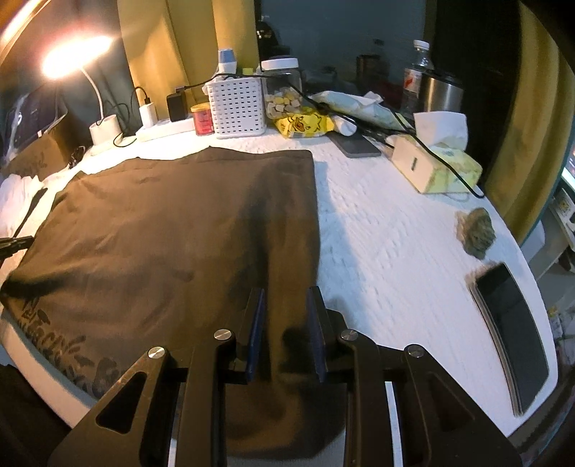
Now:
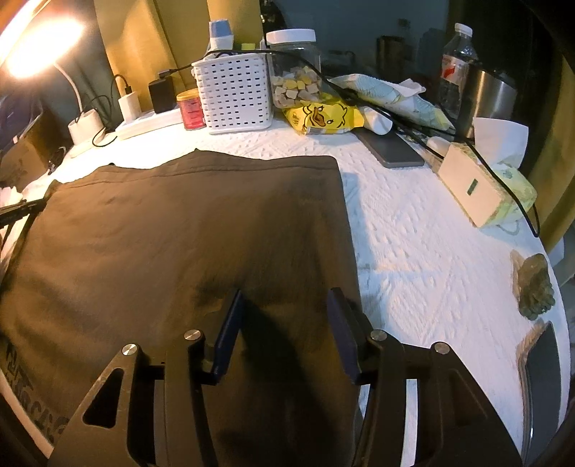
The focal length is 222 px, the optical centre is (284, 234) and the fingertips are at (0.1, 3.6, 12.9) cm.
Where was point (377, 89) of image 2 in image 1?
[343, 101]
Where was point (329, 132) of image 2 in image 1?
[308, 136]
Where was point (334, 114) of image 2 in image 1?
[311, 122]
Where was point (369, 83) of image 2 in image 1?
[337, 97]
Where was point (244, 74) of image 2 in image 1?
[244, 93]
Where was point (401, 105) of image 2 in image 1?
[363, 112]
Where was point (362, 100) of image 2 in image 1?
[332, 110]
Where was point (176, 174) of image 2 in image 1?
[196, 162]
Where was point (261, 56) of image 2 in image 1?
[257, 80]
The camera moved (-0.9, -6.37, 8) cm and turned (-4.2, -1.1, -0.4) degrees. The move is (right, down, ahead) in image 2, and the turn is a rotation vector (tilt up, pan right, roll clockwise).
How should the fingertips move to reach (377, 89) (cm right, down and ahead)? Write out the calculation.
Same point in image 1: (343, 101)
Lens distortion: too large to triangulate
Estimated depth ≈ 21.2 cm
Right of the camera ≈ 11.4 cm
Down from the camera ≈ -17.9 cm
From the fingertips = (right, down, depth) − fingertips = (11.4, -17.9, 21.2) − (0.1, 3.6, 12.9) = (11.3, -21.5, 8.3) cm
Between the fingers? no
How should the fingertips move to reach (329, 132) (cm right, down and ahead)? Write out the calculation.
Same point in image 1: (308, 136)
Lens distortion: too large to triangulate
Estimated depth ≈ 26.6 cm
Right of the camera ≈ 5.9 cm
Down from the camera ≈ -13.4 cm
From the fingertips = (right, down, depth) − fingertips = (5.9, -13.4, 26.6) − (0.1, 3.6, 12.9) = (5.8, -17.0, 13.7) cm
Between the fingers? no
